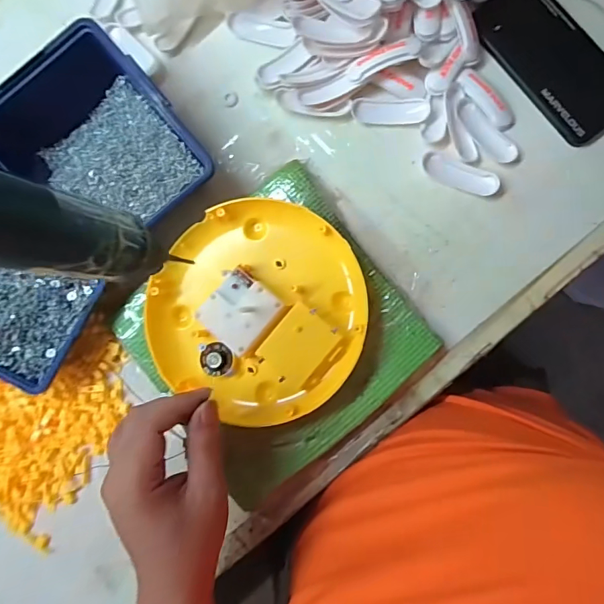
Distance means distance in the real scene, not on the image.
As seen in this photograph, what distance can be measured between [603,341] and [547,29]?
2.932 feet

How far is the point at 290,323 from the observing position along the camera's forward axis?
0.37 meters

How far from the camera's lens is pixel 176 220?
430mm

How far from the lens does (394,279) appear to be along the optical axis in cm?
39.7

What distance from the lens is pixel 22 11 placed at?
1.555ft

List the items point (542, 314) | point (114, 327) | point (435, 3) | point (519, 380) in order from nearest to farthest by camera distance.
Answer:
1. point (435, 3)
2. point (114, 327)
3. point (519, 380)
4. point (542, 314)

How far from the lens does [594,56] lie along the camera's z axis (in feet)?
1.16

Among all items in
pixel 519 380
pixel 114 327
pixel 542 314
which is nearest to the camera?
pixel 114 327

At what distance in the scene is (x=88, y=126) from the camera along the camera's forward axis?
443 millimetres

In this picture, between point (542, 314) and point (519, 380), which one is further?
point (542, 314)

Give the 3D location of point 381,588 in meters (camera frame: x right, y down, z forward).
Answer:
(0.051, 0.172, 0.277)

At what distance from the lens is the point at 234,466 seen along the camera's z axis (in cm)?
39.7

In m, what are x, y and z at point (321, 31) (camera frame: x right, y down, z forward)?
(0.020, -0.243, 0.378)

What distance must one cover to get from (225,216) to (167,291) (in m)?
0.08

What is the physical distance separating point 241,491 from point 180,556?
0.10 meters

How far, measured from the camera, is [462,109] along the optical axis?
37.6 centimetres

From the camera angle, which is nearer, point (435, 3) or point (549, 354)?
point (435, 3)

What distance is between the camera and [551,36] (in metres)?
0.36

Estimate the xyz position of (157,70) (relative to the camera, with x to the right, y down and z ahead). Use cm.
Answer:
(-13.9, -23.1, 44.4)

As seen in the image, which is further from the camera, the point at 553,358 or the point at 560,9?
the point at 553,358

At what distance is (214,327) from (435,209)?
0.22 m

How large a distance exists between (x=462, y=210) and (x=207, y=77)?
28.1cm

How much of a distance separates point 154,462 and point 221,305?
124mm
